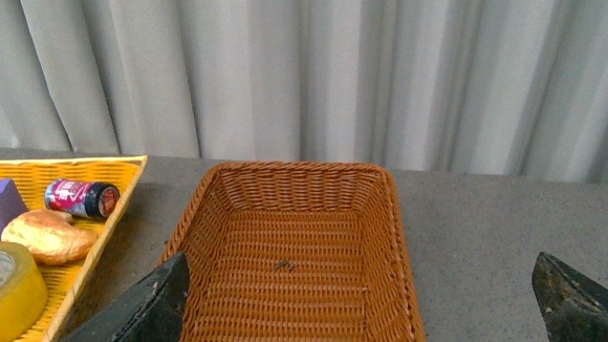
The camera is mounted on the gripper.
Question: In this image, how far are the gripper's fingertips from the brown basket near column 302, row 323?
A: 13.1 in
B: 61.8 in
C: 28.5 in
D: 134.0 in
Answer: A: 13.1 in

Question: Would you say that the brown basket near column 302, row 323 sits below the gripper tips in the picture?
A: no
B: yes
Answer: B: yes

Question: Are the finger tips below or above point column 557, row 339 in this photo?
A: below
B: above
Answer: B: above

